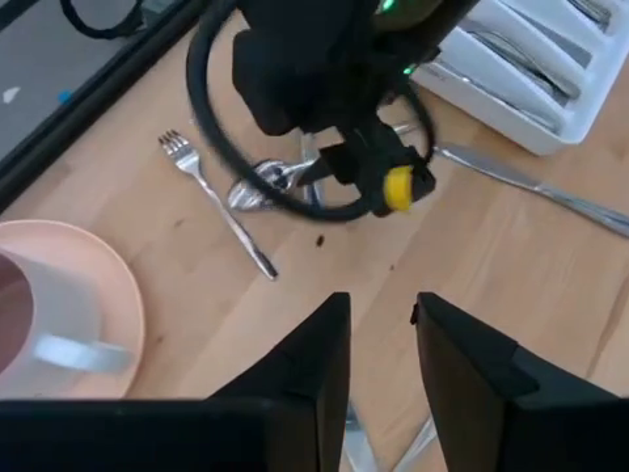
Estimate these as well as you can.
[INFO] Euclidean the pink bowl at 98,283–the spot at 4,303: 64 mm
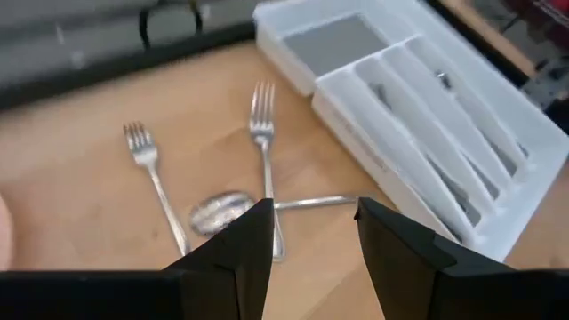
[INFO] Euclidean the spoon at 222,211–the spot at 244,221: 190 mm
